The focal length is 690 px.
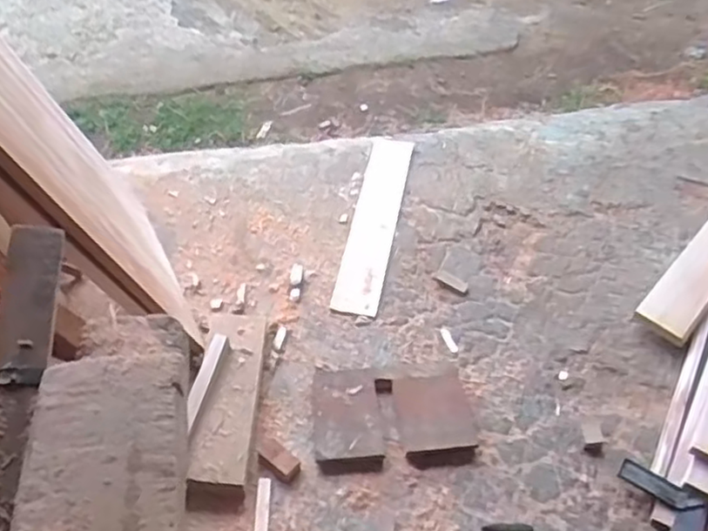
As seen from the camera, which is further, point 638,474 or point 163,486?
point 638,474

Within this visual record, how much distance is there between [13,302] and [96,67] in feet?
6.239

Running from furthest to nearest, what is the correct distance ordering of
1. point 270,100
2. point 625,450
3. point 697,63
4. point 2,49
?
point 697,63 > point 270,100 > point 625,450 > point 2,49

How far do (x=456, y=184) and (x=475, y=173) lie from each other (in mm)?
79

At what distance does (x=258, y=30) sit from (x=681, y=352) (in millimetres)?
1789

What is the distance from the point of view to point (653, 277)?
5.468 ft

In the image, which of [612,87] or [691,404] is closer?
[691,404]

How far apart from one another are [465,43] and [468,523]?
1.769 meters

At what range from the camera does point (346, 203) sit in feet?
5.939

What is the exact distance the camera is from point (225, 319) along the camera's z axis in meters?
1.475

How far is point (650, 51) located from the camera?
2484 millimetres

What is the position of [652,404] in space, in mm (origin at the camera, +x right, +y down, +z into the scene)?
(618, 287, 1445)

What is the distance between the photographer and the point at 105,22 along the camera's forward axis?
253.6 cm

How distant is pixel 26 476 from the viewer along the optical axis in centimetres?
59.3

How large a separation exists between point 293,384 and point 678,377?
2.645ft

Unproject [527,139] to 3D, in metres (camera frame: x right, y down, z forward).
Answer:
(0.492, -0.358, 1.975)

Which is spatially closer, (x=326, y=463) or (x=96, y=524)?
(x=96, y=524)

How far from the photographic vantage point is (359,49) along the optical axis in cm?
237.7

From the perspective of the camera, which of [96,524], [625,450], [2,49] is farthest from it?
[625,450]

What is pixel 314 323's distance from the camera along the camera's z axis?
1.549 metres

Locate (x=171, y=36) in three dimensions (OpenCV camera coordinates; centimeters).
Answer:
(-65.9, -83.1, 248.0)

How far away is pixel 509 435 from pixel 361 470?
311 millimetres

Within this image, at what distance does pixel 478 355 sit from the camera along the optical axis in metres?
1.509
